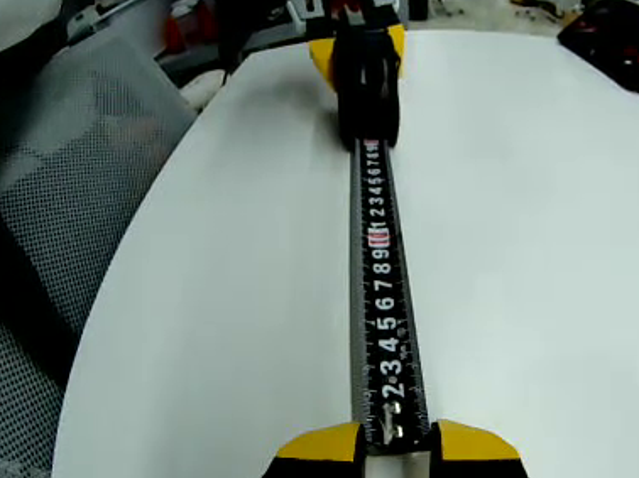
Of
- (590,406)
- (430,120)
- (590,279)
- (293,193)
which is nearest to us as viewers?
(590,406)

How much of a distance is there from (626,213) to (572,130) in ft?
0.34

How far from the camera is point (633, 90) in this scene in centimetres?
29.1

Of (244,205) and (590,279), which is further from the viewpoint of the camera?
(244,205)

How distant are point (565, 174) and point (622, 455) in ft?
0.62

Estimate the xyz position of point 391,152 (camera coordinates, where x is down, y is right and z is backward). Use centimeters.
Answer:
(-6.2, 5.0, -24.8)

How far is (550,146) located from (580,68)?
23.9cm

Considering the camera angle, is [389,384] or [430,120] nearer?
[389,384]

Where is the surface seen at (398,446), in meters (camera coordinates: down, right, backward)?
(0.073, 0.024, -0.108)

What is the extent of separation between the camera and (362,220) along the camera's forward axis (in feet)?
0.63

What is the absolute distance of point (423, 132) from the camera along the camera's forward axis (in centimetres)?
26.0

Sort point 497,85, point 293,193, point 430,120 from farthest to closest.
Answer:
point 497,85, point 430,120, point 293,193

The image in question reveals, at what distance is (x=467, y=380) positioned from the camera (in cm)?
13.4

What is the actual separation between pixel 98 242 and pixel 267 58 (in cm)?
37.3

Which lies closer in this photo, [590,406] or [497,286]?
[590,406]

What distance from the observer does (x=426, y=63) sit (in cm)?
36.1

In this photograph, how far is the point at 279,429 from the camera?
13.7 cm

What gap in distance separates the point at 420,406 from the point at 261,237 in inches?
5.30

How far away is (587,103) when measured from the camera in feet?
0.88

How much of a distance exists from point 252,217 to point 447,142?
0.15 metres

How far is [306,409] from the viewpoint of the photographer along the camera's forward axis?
0.14 metres

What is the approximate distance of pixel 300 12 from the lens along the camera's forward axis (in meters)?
0.27

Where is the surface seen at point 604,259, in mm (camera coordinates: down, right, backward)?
(11, 159, -155)
